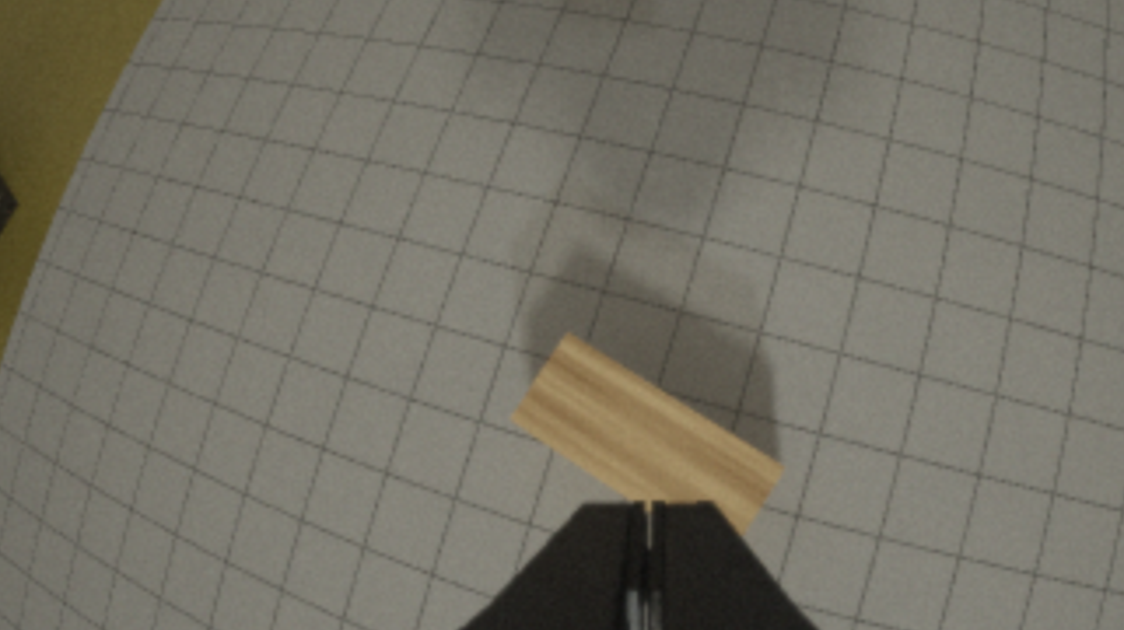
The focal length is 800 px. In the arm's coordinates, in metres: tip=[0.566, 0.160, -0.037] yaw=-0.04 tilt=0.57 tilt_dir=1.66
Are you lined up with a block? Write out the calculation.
Block: pixel (642, 435)
Where the gripper would land: (678, 532)
Gap right in the image ≈ -0.006 m
Gap up in the image ≈ 0.019 m
Image right, in the arm's axes = (cos(yaw), sin(yaw)) = (cos(-0.04), sin(-0.04)) = (0.999, -0.040)
Image up, in the arm's axes = (-sin(yaw), cos(yaw)) = (0.040, 0.999)
Move = gap right * image right + gap up * image up = -0.006 * (0.999, -0.040) + 0.019 * (0.040, 0.999) = (-0.005, 0.019) m
Goal = tip + move = (0.566, 0.160) + (-0.005, 0.019) = (0.561, 0.179) m
Distance to move = sqrt((-0.005)^2 + 0.019^2) = 0.01965 m
Lined up (within 0.02 m)? 0.01965 < 0.02, so yes
